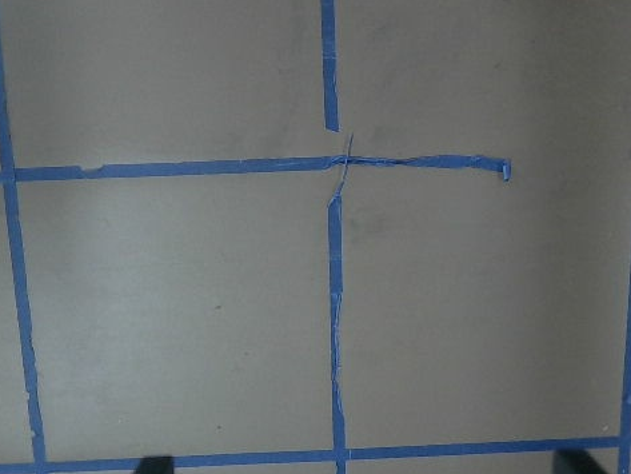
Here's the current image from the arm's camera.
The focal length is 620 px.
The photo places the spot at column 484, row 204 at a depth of 477mm.
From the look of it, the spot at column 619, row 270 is 488mm from the camera.
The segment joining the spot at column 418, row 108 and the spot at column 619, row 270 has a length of 205mm.
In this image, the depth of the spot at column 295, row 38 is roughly 454mm.
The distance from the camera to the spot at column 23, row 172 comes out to 463mm.
